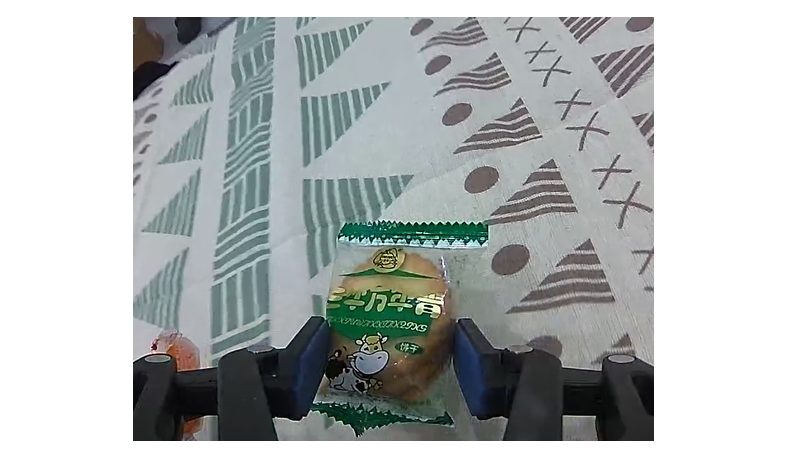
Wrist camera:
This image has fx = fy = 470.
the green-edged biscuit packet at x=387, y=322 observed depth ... 13 centimetres
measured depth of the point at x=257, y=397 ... 8 centimetres
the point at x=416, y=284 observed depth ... 13 centimetres
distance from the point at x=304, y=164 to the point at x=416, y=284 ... 19 centimetres
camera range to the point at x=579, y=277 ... 19 centimetres
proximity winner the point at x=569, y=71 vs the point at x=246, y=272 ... the point at x=569, y=71
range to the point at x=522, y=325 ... 19 centimetres
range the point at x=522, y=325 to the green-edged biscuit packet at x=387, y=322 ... 9 centimetres
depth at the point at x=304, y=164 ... 30 centimetres
